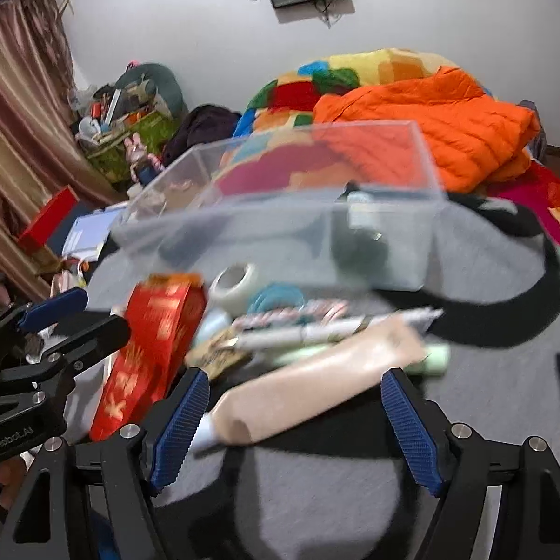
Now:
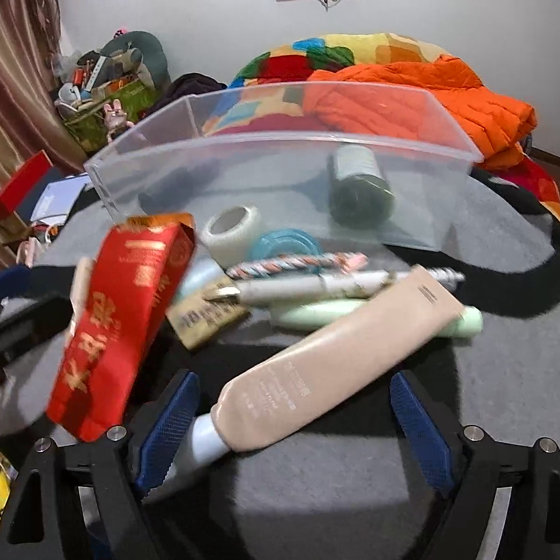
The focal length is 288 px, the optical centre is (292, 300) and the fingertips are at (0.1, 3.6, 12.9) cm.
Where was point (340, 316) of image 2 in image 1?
[317, 355]
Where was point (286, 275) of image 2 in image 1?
[273, 328]
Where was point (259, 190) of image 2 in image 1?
[263, 240]
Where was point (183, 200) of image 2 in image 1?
[197, 251]
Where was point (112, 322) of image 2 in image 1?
[141, 364]
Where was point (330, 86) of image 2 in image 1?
[325, 128]
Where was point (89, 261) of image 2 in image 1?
[120, 310]
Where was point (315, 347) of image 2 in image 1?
[293, 375]
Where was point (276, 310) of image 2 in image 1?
[268, 354]
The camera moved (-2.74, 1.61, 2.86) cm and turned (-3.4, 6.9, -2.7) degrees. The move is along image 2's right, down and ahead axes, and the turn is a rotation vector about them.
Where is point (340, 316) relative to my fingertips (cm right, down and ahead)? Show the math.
Same point in image 1: (317, 355)
Lens distortion: small
Corrected for the turn = (317, 355) rotated by (3.4, -6.9, 2.7) degrees = (280, 338)
Shift in x = 280 - 340 = -60 px
Pixels from centre = 280 - 292 = -12 px
Depth = (focal length * move right - pixels from centre * move ahead) / shift = (288 * (-2.74) - (-12) * 2.86) / (-60) = (-789.12 - (-34.32)) / (-60) = -754.8 / (-60) = 12.6 cm
Right of the camera = (x - centre x) * depth / focal length = (340 - 292) * 12.6 / 288 = 2.1 cm
Down from the camera = (y - centre y) * depth / focal length = (316 - 300) * 12.6 / 288 = 0.7 cm
Offset = (right, down, depth) - fingertips = (2.1, 0.7, 12.6) - (0.1, 3.6, 12.9) = (2.0, -2.9, -0.3) cm
Is that point where the fingertips would close? no
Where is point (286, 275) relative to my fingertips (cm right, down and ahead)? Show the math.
Same point in image 1: (273, 328)
Lens distortion: small
Corrected for the turn = (273, 328) rotated by (3.4, -6.9, 2.7) degrees = (237, 309)
Shift in x = 237 - 286 = -49 px
Pixels from centre = 237 - 292 = -55 px
Depth = (focal length * move right - pixels from centre * move ahead) / shift = (288 * (-2.74) - (-55) * 2.86) / (-49) = (-789.12 - (-157.3)) / (-49) = -631.82 / (-49) = 12.9 cm
Right of the camera = (x - centre x) * depth / focal length = (286 - 292) * 12.9 / 288 = -0.3 cm
Down from the camera = (y - centre y) * depth / focal length = (275 - 300) * 12.9 / 288 = -1.1 cm
Offset = (right, down, depth) - fingertips = (-0.3, -1.1, 12.9) - (0.1, 3.6, 12.9) = (-0.4, -4.7, 0.0) cm
Is that point where the fingertips would close? no
